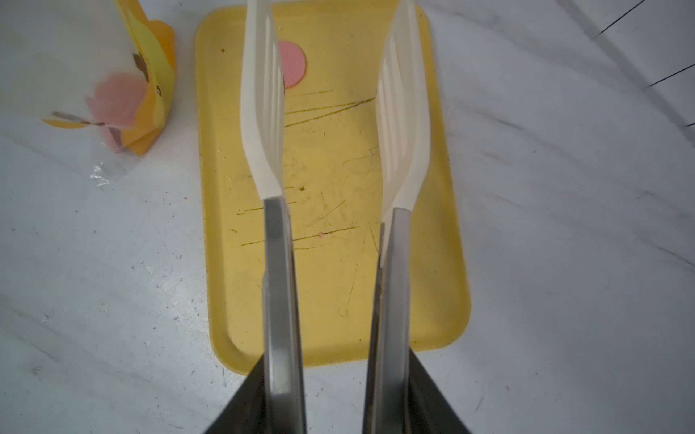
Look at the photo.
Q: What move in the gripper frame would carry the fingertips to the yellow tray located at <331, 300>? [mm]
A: 6 left, 71 down, 100 forward
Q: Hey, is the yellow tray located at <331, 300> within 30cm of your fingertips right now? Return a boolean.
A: true
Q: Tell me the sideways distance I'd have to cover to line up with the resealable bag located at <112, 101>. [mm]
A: 155 left
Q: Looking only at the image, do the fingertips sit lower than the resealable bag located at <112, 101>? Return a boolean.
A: true
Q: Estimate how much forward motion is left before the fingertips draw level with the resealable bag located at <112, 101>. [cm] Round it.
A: 12
